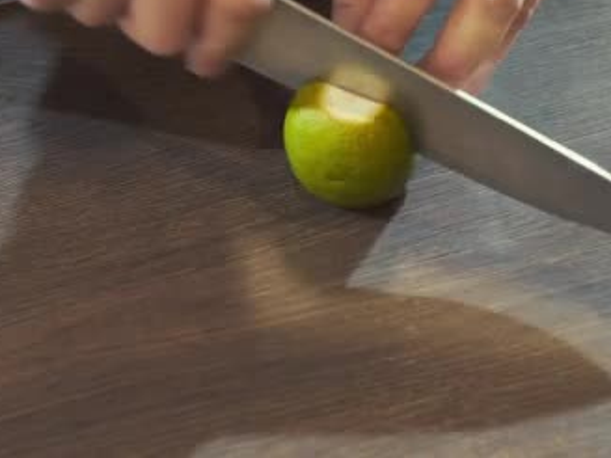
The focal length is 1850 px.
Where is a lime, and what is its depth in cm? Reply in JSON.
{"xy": [347, 148], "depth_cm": 68.8}
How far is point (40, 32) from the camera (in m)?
0.800
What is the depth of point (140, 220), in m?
0.714
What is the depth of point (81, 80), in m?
0.774
